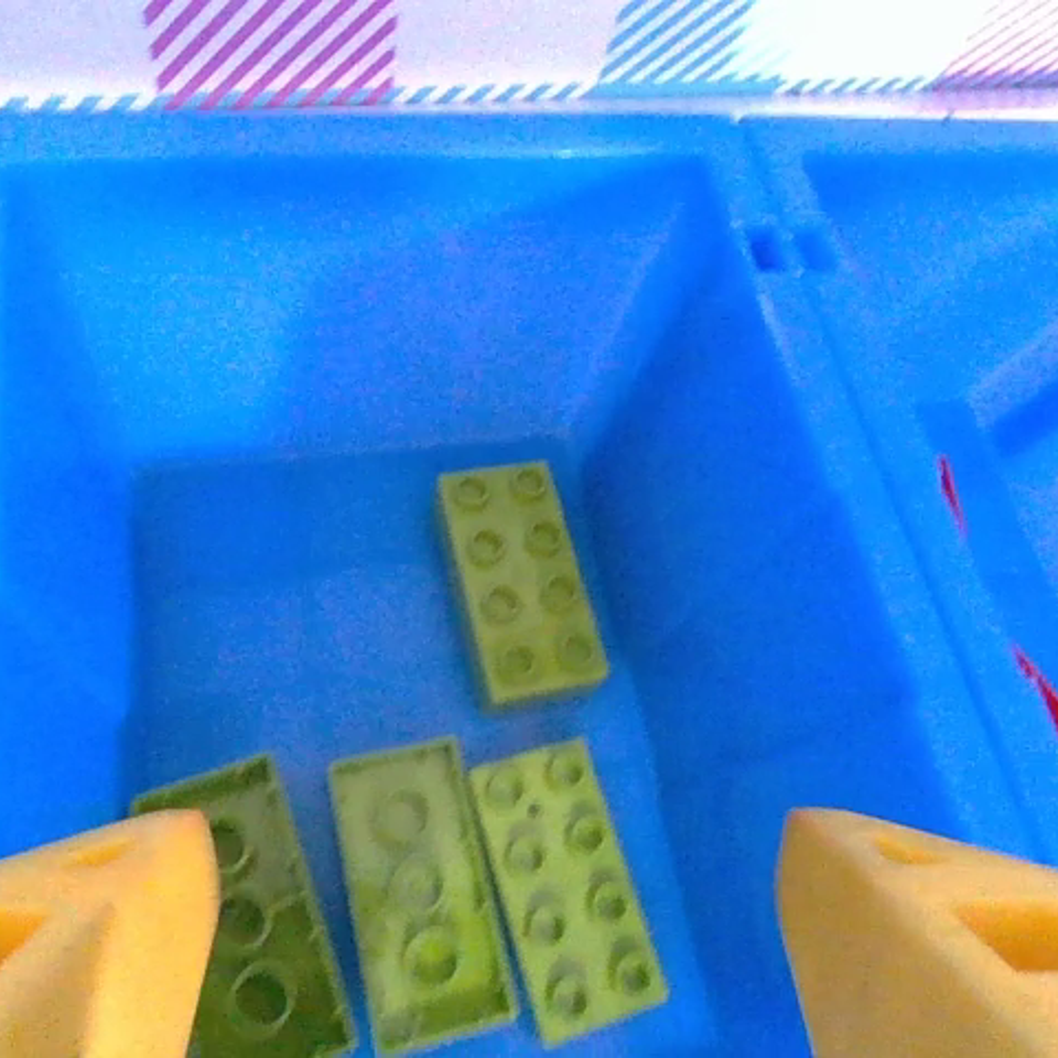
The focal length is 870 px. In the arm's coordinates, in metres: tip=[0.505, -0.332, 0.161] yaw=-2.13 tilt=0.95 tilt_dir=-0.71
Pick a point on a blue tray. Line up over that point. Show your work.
Blue tray: at (347, 309)
Spot straight below the gripper: (386, 921)
Offset right in the picture ≈ -0.021 m
Offset up in the picture ≈ 0.124 m
Picture right, in the arm's axes = (cos(yaw), sin(yaw)) = (cos(-2.13), sin(-2.13)) = (-0.531, -0.848)
Picture up, in the arm's axes = (-sin(yaw), cos(yaw)) = (0.848, -0.531)
Move = offset right × picture right + offset up × picture up = -0.021 × (-0.531, -0.848) + 0.124 × (0.848, -0.531) = (0.116, -0.048) m
Goal = tip + move = (0.505, -0.332) + (0.116, -0.048) = (0.621, -0.380) m
Length of the move = √(0.116² + (-0.048)²) = 0.126 m
Lined up to begin with (within 0.02 m)? 0.126 ≥ 0.02, so no
